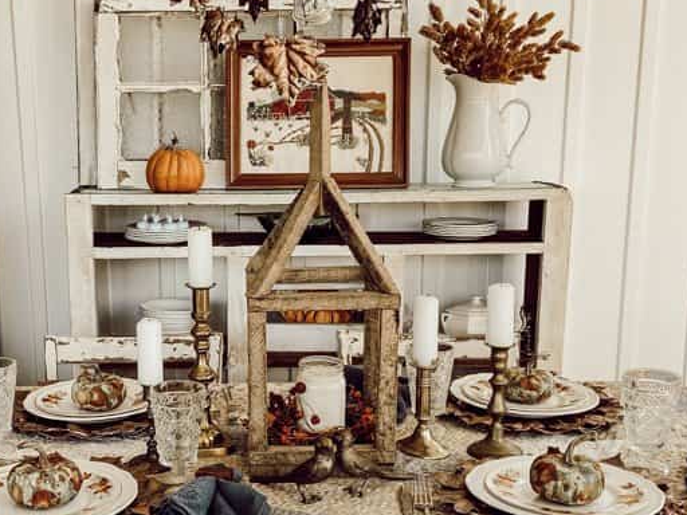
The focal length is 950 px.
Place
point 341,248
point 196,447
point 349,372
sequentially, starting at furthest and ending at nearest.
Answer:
point 341,248 > point 349,372 > point 196,447

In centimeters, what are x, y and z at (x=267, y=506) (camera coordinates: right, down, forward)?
(-10, 34, 129)

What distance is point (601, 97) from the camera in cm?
286

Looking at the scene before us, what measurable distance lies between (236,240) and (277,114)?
36 centimetres

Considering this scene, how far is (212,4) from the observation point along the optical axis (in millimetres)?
2575

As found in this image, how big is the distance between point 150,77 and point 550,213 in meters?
1.17

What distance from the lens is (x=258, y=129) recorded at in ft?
8.67

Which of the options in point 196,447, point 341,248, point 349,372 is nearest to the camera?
point 196,447

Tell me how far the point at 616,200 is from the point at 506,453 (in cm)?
151

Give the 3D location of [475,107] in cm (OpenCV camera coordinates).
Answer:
(35, -40, 261)

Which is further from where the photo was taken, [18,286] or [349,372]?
[18,286]

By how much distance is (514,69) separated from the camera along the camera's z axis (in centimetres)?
257

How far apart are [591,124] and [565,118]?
0.08 meters

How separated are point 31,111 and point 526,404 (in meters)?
1.68

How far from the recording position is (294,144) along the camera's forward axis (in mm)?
2658

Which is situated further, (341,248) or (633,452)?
(341,248)

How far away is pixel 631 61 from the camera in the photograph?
2847 millimetres

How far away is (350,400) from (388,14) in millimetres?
1409

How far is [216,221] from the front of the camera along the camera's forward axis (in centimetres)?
276

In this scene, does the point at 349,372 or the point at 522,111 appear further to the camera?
the point at 522,111

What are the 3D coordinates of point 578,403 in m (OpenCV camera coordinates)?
(0.43, 0.27, 1.81)

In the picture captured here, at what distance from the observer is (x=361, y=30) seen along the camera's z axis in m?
1.61

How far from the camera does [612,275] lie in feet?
9.61
